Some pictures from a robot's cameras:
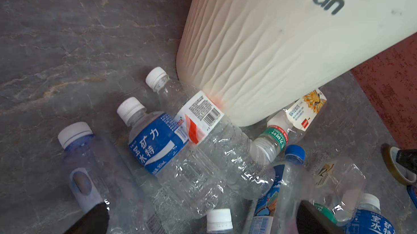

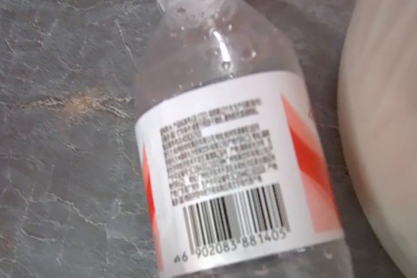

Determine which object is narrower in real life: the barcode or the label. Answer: barcode
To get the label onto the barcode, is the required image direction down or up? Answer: down
